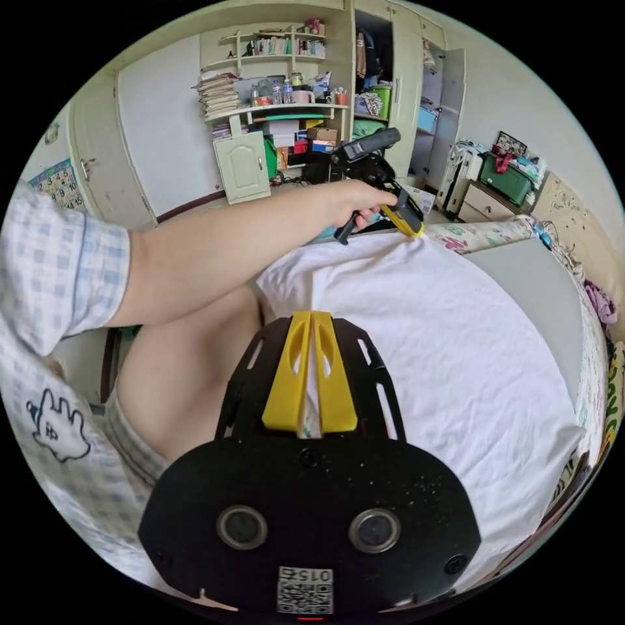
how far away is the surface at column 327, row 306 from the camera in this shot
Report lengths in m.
roughly 0.296 meters
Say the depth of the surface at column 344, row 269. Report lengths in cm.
roughly 34.6 centimeters
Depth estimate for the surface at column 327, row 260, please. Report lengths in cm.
roughly 36.6 centimeters
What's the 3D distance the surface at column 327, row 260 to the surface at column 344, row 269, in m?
roughly 0.044 meters
